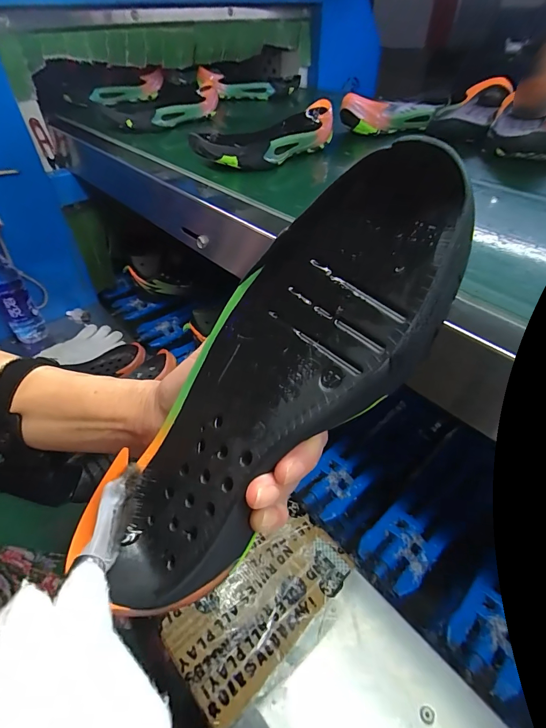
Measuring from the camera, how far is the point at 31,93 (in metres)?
0.690

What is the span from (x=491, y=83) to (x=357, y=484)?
0.780 m

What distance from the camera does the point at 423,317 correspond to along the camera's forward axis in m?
0.141

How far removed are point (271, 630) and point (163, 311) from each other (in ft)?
2.446

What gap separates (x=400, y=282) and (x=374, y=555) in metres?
0.501

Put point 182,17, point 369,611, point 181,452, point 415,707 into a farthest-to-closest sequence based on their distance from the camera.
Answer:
point 182,17 > point 369,611 > point 415,707 > point 181,452

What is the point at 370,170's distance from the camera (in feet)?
0.539

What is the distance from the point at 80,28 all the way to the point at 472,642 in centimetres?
117.9

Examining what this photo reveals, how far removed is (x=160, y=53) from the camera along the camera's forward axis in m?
0.802

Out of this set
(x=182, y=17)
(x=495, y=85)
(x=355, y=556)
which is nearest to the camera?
(x=355, y=556)

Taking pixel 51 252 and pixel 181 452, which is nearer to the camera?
pixel 181 452

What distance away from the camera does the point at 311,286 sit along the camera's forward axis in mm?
199

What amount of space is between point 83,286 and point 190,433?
84.4cm

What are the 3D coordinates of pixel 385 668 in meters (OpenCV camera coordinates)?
(0.133, 0.358, 0.431)

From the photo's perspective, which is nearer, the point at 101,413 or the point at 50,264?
the point at 101,413

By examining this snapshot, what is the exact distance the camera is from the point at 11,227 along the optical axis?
73.6 centimetres

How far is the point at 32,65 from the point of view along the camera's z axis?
676 mm

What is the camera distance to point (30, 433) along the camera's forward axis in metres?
0.261

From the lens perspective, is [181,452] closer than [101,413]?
Yes

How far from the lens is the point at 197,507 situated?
0.661ft

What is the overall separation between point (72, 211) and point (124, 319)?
26.7 cm

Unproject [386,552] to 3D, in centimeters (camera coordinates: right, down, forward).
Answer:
(16.7, 27.7, 53.8)

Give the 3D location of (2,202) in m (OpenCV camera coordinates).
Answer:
(-0.519, -0.311, 0.705)
